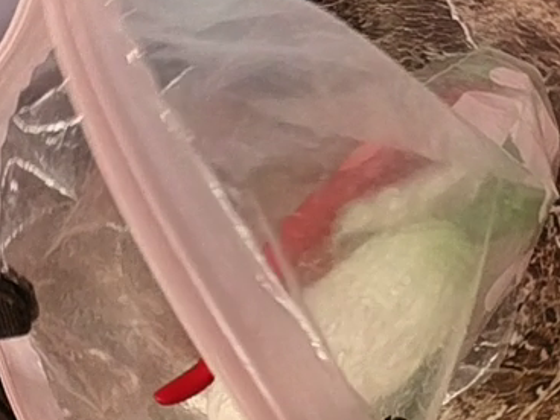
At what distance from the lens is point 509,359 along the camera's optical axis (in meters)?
0.29

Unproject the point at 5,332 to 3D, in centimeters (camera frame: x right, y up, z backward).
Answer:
(-8.4, -3.8, -14.1)

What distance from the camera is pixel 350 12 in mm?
408

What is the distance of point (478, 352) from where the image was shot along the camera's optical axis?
298mm

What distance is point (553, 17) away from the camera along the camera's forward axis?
0.33 metres

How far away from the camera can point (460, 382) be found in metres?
0.30

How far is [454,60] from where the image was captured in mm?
356

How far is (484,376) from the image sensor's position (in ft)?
0.96

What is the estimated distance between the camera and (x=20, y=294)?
0.460 feet

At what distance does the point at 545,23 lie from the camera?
1.087ft
